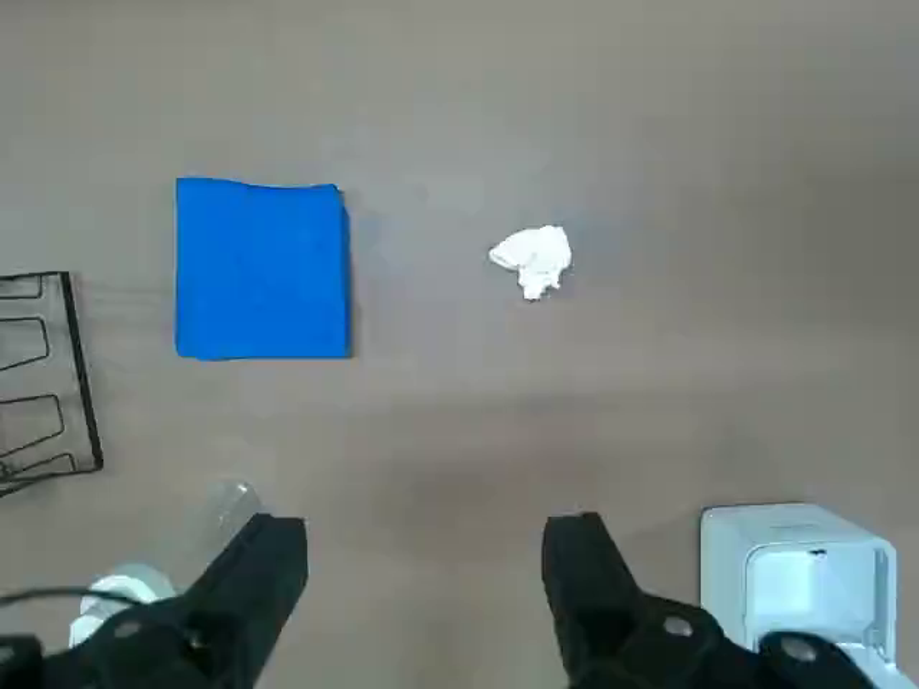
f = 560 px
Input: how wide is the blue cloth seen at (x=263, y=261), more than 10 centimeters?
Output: Yes
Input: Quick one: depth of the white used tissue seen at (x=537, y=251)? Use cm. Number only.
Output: 61.2
